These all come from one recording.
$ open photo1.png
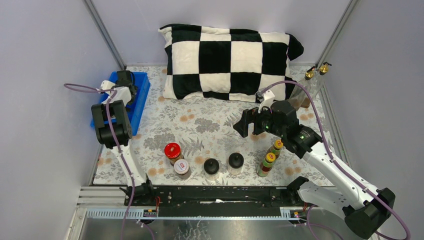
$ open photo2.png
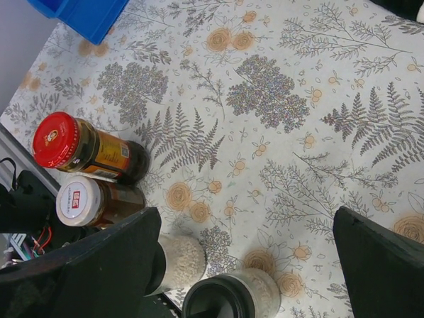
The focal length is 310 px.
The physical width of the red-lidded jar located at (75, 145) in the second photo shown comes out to 6 cm.
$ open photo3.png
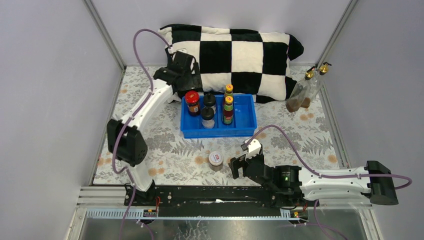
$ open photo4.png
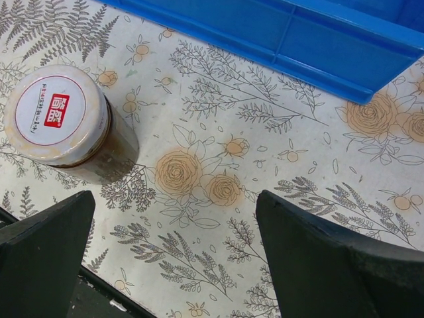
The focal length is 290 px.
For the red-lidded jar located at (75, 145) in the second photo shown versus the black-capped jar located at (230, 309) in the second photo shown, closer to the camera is the black-capped jar.
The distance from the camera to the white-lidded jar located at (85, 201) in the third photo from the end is 36 cm.
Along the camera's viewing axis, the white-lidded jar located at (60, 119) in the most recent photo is 17 cm out.
